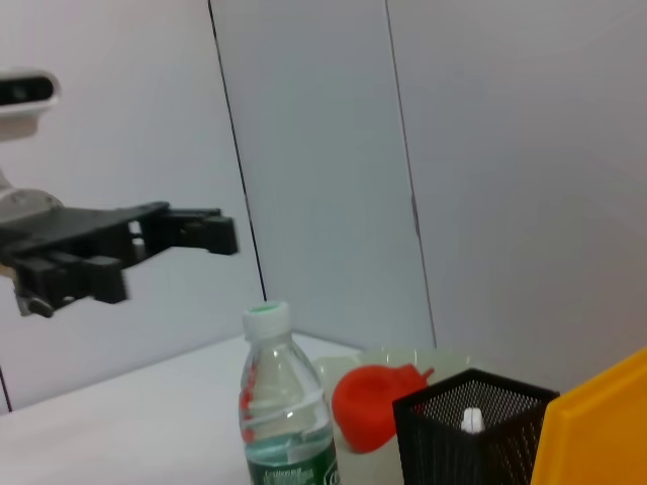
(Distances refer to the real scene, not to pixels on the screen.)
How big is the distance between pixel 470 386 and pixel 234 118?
2.248 ft

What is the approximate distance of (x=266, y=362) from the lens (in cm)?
39.2

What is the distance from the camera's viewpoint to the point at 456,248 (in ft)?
2.135

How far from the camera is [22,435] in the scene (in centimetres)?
72.9

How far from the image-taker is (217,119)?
974 millimetres

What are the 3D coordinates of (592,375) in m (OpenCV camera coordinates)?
(0.235, 0.118, 0.554)

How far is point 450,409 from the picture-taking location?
1.338 ft

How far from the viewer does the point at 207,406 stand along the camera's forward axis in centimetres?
72.7

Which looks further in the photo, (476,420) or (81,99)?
(81,99)

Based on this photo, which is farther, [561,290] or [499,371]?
[499,371]

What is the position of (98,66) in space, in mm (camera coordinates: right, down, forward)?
(-327, -252, 874)

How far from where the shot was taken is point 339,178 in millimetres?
792

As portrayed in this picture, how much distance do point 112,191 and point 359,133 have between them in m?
0.388

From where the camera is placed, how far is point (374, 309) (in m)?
0.796

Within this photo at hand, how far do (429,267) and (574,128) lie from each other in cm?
23.8

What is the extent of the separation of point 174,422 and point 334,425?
215 mm

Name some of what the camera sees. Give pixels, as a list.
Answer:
- upright water bottle (284, 414)

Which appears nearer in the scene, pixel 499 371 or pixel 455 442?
pixel 455 442
